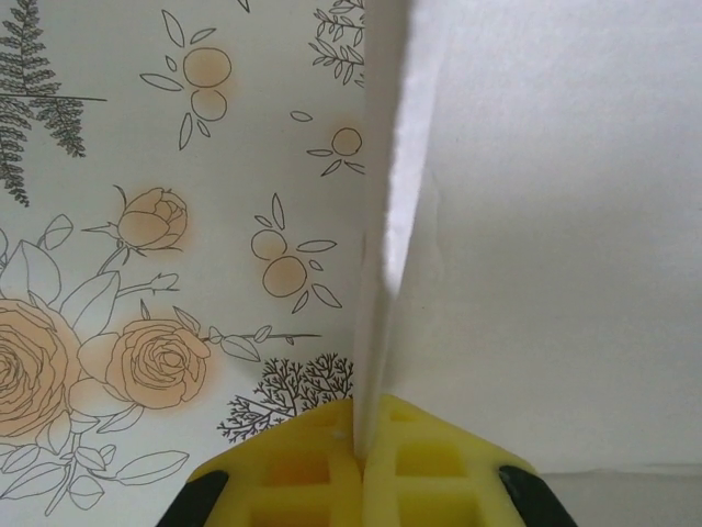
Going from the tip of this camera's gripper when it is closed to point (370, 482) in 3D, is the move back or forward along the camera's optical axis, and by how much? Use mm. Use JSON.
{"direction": "back", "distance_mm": 34}

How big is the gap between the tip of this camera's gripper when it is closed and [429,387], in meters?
0.034

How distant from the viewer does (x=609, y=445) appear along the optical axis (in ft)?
0.420

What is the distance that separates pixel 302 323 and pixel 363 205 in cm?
3.8

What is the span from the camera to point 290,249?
122 mm

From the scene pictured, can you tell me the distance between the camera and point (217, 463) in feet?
0.216

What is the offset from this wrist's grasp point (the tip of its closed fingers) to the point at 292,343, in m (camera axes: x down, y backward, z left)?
(-0.011, -0.030, 0.020)

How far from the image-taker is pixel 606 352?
0.124m

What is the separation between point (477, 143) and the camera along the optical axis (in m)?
0.113

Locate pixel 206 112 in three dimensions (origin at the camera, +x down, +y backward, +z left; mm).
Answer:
(-42, -117, 41)

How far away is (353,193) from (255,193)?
0.092 feet

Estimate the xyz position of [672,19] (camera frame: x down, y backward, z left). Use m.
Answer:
(-0.066, -0.114, -0.086)

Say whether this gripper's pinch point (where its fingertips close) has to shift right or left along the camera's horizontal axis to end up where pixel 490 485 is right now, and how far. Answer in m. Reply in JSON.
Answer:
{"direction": "right", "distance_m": 0.017}

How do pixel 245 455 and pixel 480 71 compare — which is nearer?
pixel 245 455

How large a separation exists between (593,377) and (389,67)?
106 millimetres

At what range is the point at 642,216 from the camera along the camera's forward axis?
0.392 ft

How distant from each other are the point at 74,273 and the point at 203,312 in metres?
0.036

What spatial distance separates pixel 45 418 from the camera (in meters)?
0.117

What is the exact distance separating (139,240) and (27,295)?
33mm

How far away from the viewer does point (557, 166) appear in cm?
11.5

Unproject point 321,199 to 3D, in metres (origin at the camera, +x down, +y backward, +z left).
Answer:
(-0.019, -0.123, 0.009)

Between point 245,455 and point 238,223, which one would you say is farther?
point 238,223

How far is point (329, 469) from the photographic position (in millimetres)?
67
